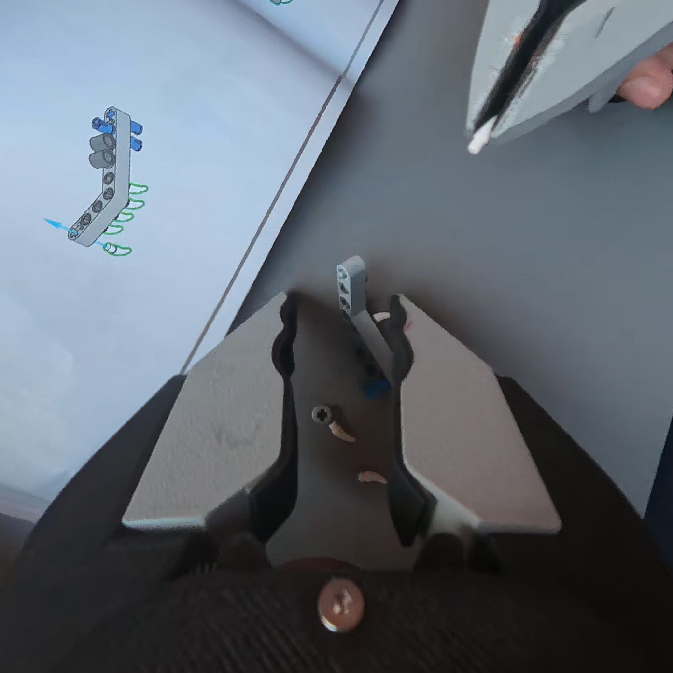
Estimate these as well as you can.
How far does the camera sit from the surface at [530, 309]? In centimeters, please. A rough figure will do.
19 cm.
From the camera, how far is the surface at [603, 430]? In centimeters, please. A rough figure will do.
20 cm.
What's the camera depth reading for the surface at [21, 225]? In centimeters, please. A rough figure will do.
12 cm.
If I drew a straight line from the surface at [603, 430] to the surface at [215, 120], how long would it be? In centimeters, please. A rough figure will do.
23 cm.
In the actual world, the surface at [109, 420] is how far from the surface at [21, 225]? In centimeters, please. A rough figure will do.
7 cm.
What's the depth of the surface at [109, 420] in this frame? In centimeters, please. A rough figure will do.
13 cm.
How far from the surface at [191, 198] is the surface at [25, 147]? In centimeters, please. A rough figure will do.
5 cm.
